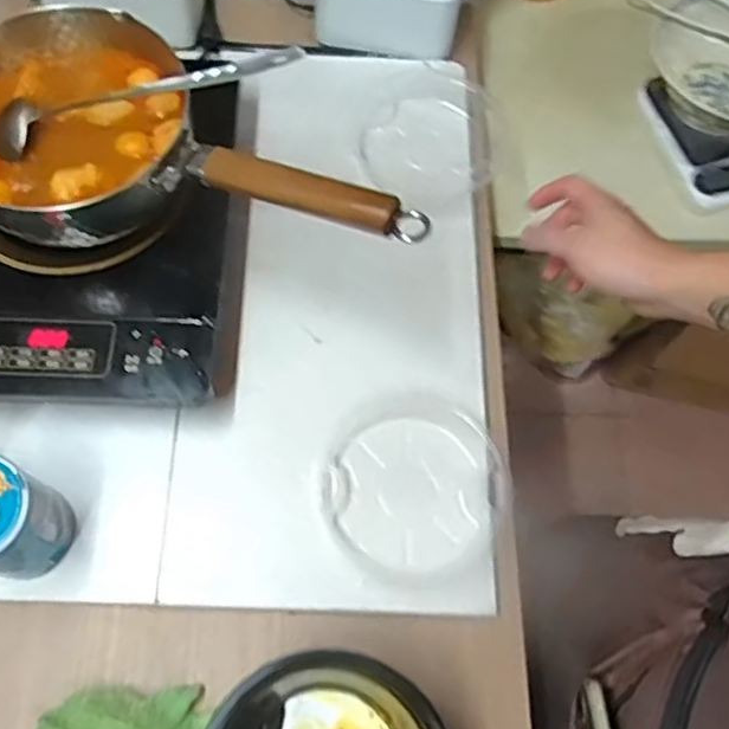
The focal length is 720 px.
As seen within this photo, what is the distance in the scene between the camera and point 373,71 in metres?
0.749

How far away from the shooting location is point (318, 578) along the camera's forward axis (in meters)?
0.563

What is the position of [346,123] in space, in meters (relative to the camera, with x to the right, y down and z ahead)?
(-0.020, -0.245, 0.723)

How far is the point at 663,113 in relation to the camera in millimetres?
800

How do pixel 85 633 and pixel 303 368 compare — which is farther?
pixel 303 368

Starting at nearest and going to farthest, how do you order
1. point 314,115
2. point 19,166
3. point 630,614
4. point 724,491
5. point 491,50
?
point 630,614 → point 19,166 → point 314,115 → point 491,50 → point 724,491

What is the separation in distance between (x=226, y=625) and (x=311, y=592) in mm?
71

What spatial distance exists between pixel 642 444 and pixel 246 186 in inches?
50.95

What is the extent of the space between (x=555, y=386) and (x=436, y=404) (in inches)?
38.00

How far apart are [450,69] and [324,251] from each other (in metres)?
0.251

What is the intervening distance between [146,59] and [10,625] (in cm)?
46.9

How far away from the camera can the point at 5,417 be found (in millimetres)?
578

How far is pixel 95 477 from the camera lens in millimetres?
589

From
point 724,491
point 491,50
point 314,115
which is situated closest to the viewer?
point 314,115

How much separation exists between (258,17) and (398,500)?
0.572 m

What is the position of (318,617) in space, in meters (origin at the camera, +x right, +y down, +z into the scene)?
(-0.037, 0.195, 0.562)

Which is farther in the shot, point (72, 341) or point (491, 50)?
point (491, 50)

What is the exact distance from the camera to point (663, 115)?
0.801 metres

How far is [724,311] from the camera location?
498 millimetres

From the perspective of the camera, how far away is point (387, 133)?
72.7 cm

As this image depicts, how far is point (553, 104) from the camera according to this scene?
0.838 meters

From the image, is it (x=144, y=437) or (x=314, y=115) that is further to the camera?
(x=314, y=115)

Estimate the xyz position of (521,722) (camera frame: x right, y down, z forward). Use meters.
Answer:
(0.117, 0.271, 0.560)
